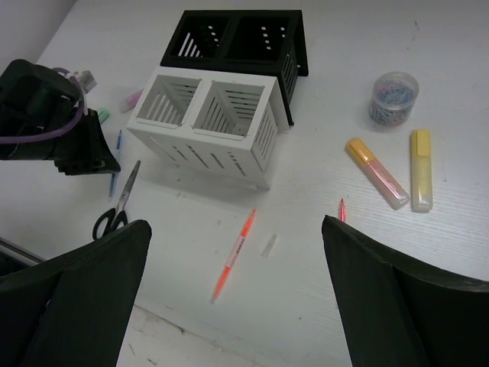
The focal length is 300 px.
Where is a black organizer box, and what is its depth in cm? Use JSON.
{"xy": [262, 42], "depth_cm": 46.9}
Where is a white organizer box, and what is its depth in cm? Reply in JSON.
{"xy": [209, 121], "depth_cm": 41.8}
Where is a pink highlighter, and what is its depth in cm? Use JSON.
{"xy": [379, 176], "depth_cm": 41.9}
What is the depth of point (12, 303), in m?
0.06
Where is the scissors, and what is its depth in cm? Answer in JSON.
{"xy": [116, 217], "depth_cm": 51.5}
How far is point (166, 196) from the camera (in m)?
0.51
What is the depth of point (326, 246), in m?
0.14
